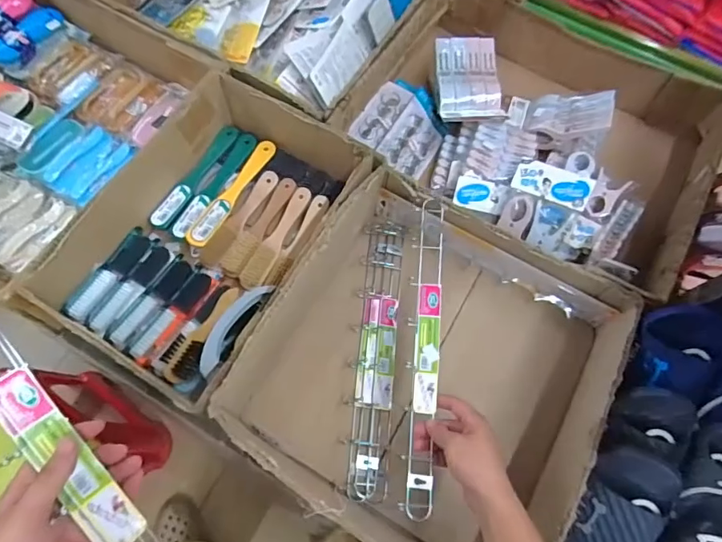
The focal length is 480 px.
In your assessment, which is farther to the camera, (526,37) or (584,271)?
(526,37)

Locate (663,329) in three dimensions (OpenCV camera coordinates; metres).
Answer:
(0.404, 0.077, 0.644)

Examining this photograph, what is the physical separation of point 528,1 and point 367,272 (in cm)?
166.4

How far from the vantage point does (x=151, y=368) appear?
2.323 ft

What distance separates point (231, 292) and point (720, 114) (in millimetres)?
905

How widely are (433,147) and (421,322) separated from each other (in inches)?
15.28

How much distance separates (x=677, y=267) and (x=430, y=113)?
0.487m

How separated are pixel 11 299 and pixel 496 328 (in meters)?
0.701

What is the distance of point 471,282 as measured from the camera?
80.9 centimetres

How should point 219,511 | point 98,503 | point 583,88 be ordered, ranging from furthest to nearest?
1. point 219,511
2. point 583,88
3. point 98,503

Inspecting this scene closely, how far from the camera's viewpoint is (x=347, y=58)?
891 mm

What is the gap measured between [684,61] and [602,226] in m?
1.792

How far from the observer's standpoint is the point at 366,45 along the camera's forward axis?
911mm

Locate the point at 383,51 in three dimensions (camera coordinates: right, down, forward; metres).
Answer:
(0.039, -0.376, 0.829)

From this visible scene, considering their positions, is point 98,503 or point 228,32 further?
point 228,32

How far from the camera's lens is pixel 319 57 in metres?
0.848

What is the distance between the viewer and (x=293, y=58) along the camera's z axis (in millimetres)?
851

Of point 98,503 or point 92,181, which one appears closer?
point 98,503

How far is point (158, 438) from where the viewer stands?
1.385m

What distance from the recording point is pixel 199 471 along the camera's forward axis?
1371mm

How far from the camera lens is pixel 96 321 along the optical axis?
720 millimetres

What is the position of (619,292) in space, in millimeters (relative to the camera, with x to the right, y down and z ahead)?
(366, 30, 685)

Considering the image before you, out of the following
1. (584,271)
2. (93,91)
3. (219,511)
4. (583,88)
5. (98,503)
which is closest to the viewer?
(98,503)
